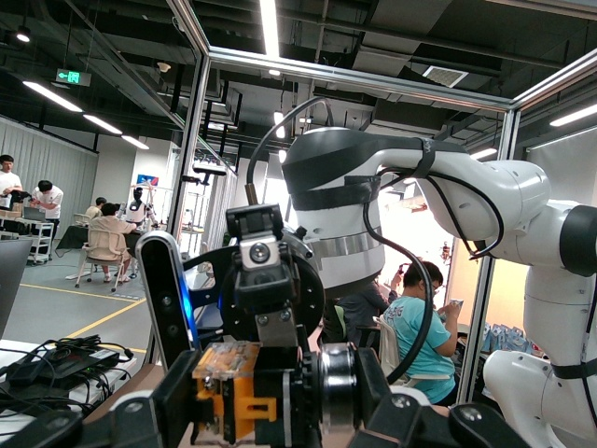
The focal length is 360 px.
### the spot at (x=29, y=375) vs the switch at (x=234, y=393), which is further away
The spot at (x=29, y=375) is more distant.

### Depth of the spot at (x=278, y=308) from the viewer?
It's about 13.7 cm away.

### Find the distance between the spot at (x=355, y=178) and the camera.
It's about 37.4 cm away.

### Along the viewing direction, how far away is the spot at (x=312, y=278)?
The depth is 18.2 cm.

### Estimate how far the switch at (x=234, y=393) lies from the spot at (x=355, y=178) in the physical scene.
About 28.2 cm, straight-line.

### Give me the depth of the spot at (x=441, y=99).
Around 132.1 cm.

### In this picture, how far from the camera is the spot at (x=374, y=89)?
It's roughly 133.9 cm from the lens.

